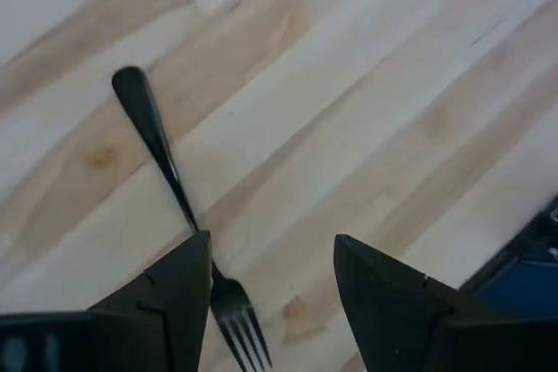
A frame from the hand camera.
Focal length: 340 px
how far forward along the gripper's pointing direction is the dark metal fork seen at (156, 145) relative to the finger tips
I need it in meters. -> 0.097
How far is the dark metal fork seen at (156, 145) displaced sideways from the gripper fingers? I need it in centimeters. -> 6.3 left
